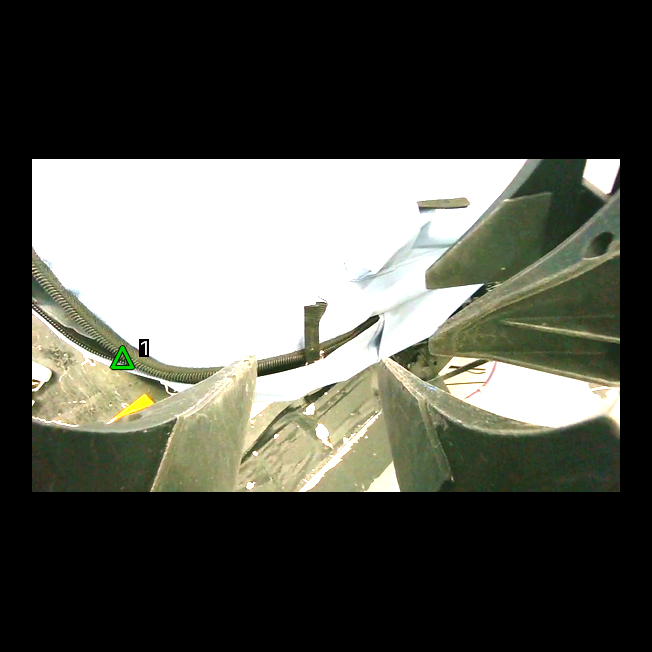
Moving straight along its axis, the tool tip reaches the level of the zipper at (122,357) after 14 mm.
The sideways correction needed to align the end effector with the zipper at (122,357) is 111 mm to the left.
